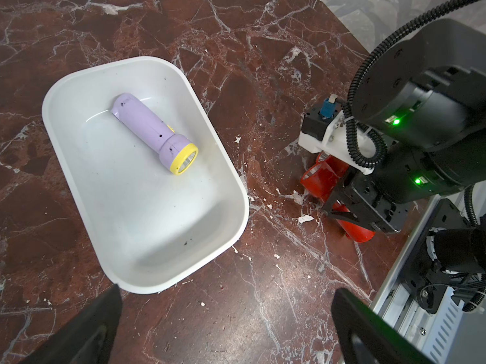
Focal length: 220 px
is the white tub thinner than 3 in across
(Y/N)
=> N
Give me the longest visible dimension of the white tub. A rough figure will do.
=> Around 10 in
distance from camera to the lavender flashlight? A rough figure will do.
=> Around 11 in
